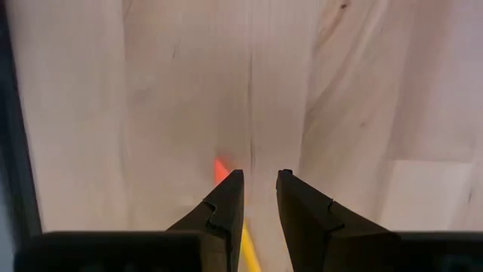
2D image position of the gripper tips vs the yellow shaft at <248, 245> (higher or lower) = higher
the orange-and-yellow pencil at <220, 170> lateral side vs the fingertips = left
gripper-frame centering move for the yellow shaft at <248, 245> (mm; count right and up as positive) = [-5, -55]
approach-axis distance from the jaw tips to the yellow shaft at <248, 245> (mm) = 17
